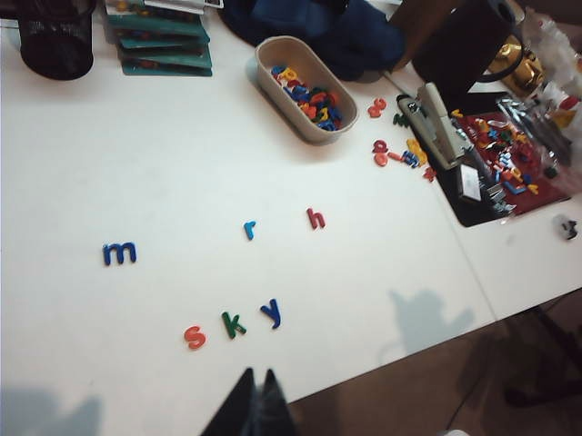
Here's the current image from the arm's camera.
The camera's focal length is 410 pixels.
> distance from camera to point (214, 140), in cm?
About 59.0 cm.
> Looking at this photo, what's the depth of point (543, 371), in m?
1.609 m from the camera.
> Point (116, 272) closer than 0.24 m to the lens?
No.
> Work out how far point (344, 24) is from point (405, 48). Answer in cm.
~14.4 cm
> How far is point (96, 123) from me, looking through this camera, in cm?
I'd estimate 52.9 cm.
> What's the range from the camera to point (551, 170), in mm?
It's about 893 mm away.
